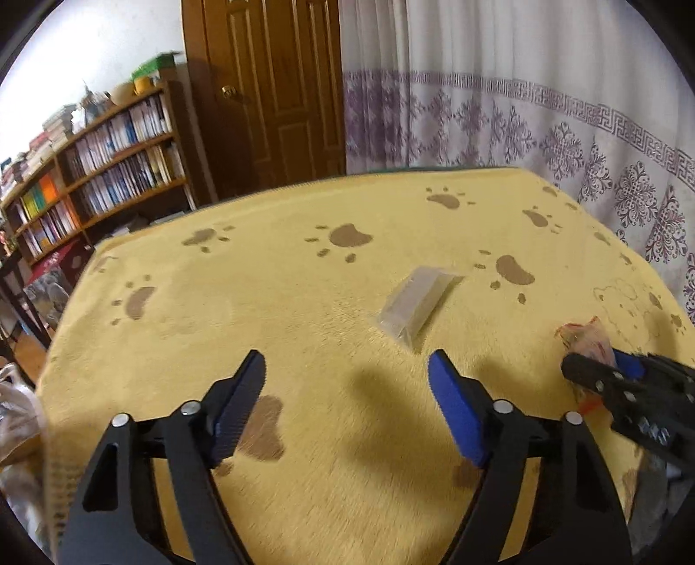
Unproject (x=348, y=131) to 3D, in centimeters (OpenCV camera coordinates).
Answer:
(1.7, -75.9, 118.0)

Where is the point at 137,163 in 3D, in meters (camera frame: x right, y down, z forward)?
(-1.072, -0.629, 0.968)

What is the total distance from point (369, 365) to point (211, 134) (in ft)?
4.996

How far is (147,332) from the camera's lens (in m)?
0.179

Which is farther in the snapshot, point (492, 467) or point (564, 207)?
point (564, 207)

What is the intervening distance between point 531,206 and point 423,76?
70.6 centimetres

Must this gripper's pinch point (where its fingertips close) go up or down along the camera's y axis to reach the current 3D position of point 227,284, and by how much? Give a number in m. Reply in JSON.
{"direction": "up", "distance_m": 0.034}

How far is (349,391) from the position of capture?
0.153 m

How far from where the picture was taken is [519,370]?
148 millimetres

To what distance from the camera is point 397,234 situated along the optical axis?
0.265m

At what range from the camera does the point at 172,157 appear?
1.009m

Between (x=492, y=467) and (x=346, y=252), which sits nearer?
(x=492, y=467)

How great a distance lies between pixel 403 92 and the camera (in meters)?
0.860

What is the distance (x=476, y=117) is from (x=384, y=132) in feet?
1.715

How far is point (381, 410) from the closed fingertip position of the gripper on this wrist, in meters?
0.046

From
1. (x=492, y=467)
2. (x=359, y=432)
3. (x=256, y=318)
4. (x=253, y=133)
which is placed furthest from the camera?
(x=253, y=133)

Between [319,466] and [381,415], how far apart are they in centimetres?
4.6

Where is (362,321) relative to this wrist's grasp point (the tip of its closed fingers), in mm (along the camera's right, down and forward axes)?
(13, -8, 60)

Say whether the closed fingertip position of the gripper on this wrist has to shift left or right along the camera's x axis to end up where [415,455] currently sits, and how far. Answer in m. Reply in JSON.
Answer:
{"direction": "right", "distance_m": 0.039}

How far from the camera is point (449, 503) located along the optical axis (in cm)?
9.7

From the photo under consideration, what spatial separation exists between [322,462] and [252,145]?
1.542 metres

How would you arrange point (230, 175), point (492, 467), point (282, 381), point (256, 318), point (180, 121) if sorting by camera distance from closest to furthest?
point (492, 467) < point (282, 381) < point (256, 318) < point (180, 121) < point (230, 175)

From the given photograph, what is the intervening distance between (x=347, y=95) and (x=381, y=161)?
14.58 inches

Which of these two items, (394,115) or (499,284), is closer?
(499,284)

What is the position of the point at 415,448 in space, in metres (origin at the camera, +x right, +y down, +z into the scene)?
(0.039, 0.091, 0.124)

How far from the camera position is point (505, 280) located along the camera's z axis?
8.23 inches

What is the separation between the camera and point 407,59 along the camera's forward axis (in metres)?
0.747
